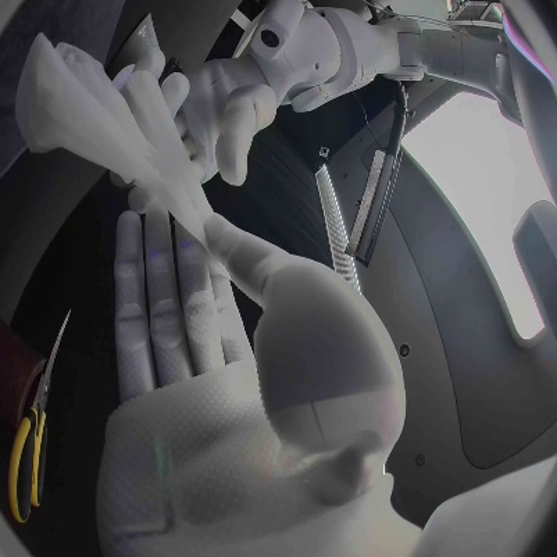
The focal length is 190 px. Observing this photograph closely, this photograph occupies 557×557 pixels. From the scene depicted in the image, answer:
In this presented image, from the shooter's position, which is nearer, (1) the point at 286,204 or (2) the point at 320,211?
(1) the point at 286,204

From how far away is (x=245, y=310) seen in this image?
37.56 inches

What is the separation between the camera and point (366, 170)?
2.063 meters

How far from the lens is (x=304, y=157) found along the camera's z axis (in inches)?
98.67

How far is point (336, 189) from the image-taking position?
7.560 feet

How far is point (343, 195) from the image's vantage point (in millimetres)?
2193

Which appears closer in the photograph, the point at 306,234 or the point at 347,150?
the point at 306,234

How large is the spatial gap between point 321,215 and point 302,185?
14.68 inches

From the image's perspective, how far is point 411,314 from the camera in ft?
3.985

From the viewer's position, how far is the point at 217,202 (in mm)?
1056

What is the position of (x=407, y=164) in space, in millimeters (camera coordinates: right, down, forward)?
(1378, -940, 1574)

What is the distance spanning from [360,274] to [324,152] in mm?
1711

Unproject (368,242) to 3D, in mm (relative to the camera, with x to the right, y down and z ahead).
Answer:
(347, -109, 669)

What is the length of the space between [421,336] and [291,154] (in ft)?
6.922

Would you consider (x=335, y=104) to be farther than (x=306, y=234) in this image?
Yes

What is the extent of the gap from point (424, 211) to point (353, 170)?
1138mm

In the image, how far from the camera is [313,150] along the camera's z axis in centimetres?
246.8
